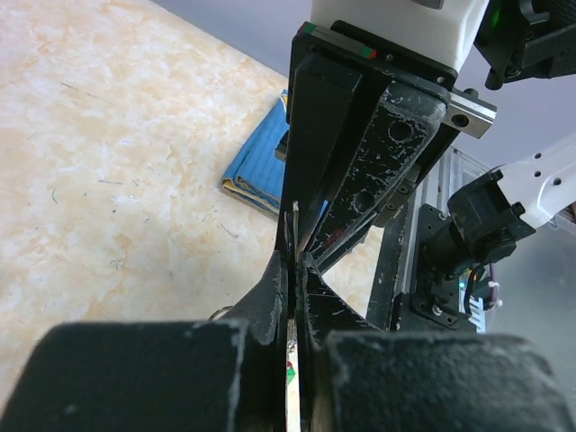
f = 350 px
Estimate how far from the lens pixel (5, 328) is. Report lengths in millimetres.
~281 mm
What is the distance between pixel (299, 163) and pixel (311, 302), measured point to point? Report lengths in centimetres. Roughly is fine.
~8 cm
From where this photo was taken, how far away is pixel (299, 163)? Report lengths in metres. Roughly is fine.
~0.15 m
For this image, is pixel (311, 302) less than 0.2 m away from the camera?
Yes
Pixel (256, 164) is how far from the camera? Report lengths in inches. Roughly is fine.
~18 in
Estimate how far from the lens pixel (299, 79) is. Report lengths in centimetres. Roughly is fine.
~13 cm
